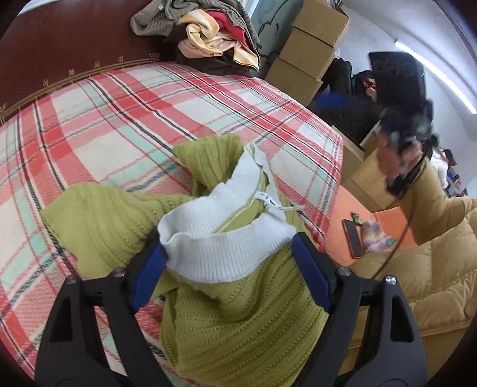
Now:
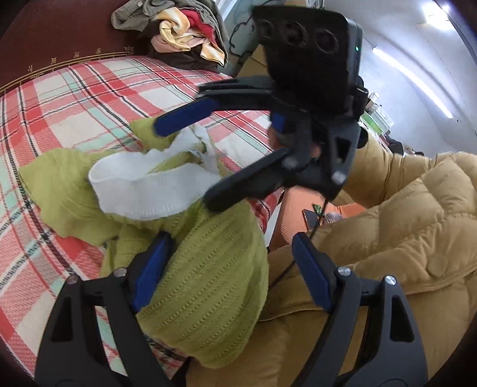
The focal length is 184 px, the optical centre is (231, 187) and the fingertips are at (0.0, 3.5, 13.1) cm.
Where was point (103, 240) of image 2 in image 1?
[159, 293]
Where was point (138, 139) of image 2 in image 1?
[182, 165]
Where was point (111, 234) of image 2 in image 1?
[169, 287]
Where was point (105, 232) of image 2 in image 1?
[164, 287]
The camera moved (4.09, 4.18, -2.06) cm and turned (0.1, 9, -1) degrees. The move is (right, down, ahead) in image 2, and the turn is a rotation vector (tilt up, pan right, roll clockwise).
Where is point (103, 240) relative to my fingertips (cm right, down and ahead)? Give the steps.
Same point in image 1: (159, 293)
Lens distortion: too large to triangulate
Estimated depth ~ 14.1 cm
Right of the camera ~ -12.5 cm
Down from the camera ~ 5.2 cm
From the fingertips = (right, down, depth) - fingertips = (-12.5, 5.2, 14.1) - (0.0, 3.5, 13.1) = (-12.5, 1.7, 1.0) cm
Would the fingertips close on that exact spot? no
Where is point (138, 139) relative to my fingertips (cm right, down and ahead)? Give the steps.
Same point in image 1: (182, 165)
Lens distortion: too large to triangulate
Estimated depth ~ 25.0 cm
Right of the camera ~ -14.4 cm
Down from the camera ~ -7.4 cm
From the fingertips = (right, down, depth) - fingertips = (-14.4, -7.4, 25.0) - (0.0, 3.5, 13.1) = (-14.4, -10.9, 11.9) cm
Would the fingertips close on that exact spot? no
